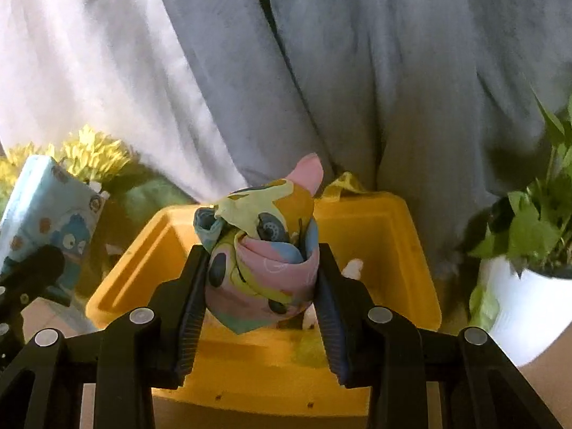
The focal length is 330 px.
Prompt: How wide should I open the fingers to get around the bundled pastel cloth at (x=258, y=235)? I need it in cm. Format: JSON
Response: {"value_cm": 3.7}

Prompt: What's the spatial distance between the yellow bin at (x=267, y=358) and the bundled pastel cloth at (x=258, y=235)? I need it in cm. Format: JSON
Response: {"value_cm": 15.2}

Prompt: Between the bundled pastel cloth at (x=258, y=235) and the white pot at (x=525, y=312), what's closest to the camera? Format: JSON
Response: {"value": "bundled pastel cloth"}

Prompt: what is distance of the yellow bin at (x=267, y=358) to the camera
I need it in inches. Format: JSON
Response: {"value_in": 8.1}

